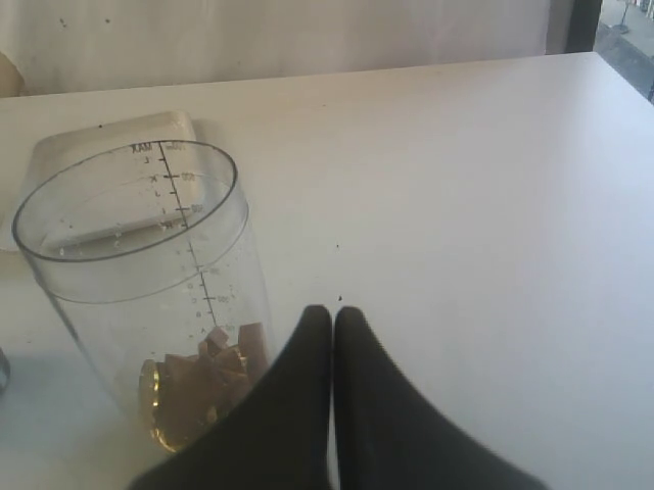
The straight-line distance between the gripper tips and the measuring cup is 11cm.
